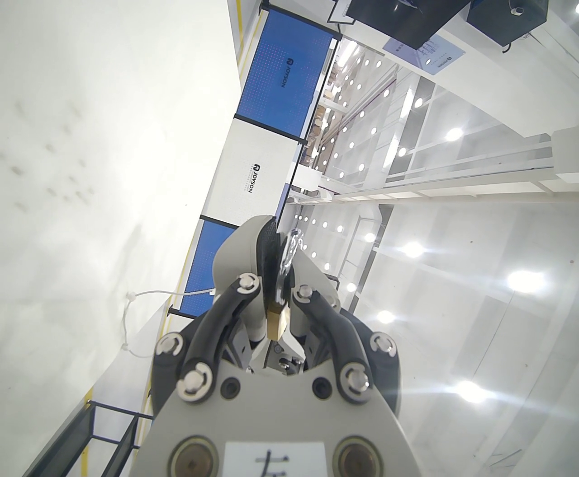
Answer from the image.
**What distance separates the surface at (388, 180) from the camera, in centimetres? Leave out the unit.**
840.8

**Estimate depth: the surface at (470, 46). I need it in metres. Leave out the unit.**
2.178

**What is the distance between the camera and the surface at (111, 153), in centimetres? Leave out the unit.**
18.4

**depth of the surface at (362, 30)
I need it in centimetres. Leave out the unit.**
250.1

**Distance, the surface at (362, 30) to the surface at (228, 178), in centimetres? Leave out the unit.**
250.4

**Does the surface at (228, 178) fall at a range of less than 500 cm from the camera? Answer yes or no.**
yes

